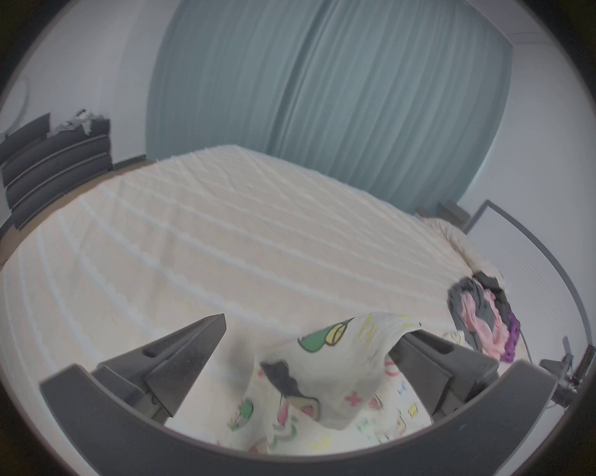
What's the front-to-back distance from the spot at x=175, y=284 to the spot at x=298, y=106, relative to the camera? around 78.1 cm
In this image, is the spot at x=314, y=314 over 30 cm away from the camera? no
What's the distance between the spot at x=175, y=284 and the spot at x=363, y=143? around 132.9 cm
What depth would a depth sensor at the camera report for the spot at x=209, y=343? around 7.0 cm
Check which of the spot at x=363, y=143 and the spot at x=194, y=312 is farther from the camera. the spot at x=363, y=143
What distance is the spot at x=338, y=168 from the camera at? around 118.4 cm
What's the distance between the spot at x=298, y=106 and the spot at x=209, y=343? around 135.3 cm
